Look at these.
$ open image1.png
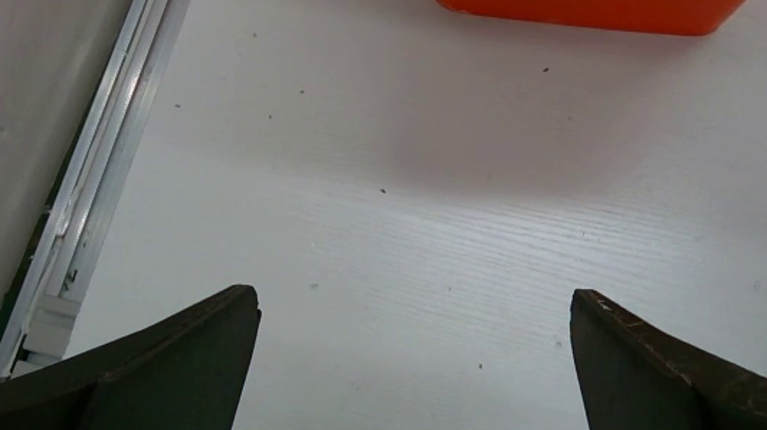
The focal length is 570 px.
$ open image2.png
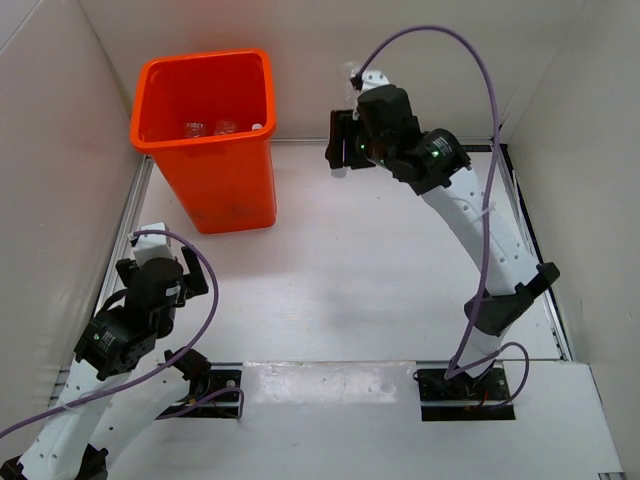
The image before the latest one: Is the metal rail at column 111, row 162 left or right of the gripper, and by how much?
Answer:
24.0 centimetres to the left
